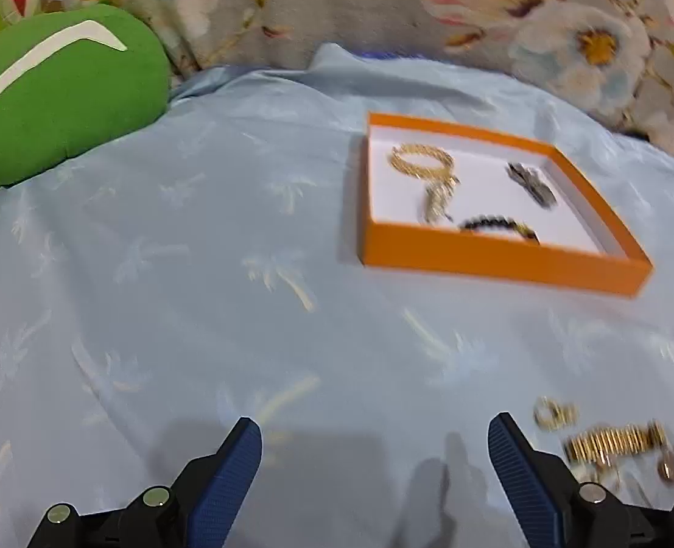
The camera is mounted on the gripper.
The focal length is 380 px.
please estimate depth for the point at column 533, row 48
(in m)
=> That's 0.408 m.
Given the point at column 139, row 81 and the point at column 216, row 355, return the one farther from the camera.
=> Probably the point at column 139, row 81.
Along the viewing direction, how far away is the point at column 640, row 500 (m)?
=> 0.104 m.
